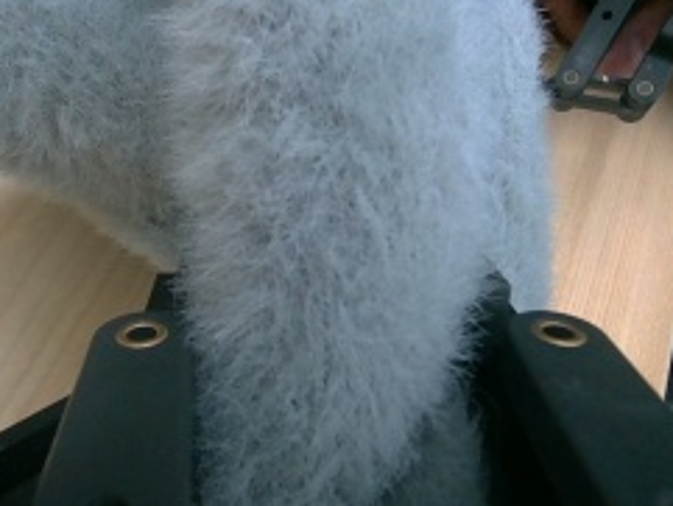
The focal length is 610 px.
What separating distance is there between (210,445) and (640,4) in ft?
0.720

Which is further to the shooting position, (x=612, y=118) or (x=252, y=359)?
(x=612, y=118)

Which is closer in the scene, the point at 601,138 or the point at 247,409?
the point at 247,409

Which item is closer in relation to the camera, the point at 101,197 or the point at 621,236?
the point at 101,197

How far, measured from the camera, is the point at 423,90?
80 millimetres

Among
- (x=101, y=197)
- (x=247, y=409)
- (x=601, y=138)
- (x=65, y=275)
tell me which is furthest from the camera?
(x=601, y=138)

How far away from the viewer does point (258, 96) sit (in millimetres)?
75

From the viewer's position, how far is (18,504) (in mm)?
62

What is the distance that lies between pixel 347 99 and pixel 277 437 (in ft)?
0.139

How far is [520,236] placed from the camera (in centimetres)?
10.2

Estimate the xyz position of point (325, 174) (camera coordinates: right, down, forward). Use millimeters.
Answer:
(-2, -10, 75)

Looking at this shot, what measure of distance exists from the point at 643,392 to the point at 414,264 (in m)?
0.029

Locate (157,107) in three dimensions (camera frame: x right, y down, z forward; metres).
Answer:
(-0.027, -0.022, 0.089)

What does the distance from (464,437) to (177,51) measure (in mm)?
63

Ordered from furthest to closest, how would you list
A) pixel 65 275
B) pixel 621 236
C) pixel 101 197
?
pixel 621 236 → pixel 65 275 → pixel 101 197

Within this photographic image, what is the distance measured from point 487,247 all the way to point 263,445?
0.144ft

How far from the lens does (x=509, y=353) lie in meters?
0.078

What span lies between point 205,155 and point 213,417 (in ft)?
0.108

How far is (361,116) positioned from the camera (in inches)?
3.00

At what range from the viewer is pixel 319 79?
0.075 m

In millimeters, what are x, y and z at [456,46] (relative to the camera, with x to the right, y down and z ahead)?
(16, -28, 83)

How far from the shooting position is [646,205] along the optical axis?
28.6 cm

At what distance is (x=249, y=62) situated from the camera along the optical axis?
0.075m
